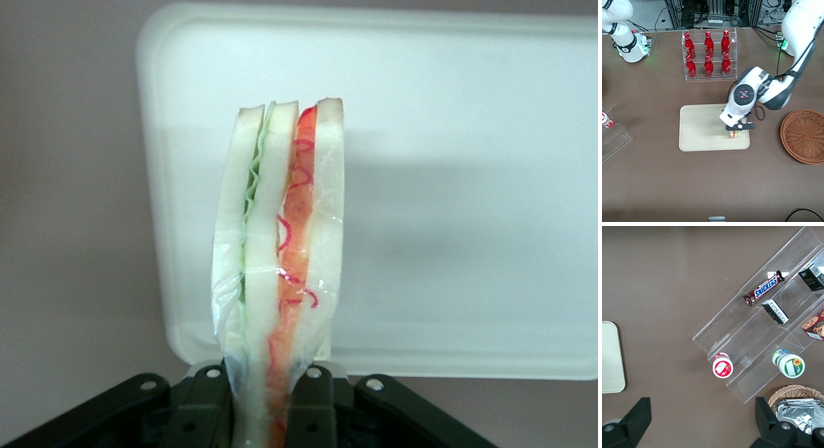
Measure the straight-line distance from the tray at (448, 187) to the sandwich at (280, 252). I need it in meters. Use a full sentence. Taking depth into account, the tray at (448, 187) and the sandwich at (280, 252) are 0.186 m apart.
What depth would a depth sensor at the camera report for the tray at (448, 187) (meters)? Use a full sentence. From the lens, the tray at (448, 187) is about 0.259 m away.
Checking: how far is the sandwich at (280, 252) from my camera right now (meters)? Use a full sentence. Seen from the camera, the sandwich at (280, 252) lies at a depth of 0.115 m.
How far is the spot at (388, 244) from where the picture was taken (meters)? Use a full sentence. Relative to the camera, the spot at (388, 244) sits at a depth of 0.273 m.
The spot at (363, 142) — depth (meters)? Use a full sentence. The estimated depth of the spot at (363, 142) from the camera is 0.249 m.
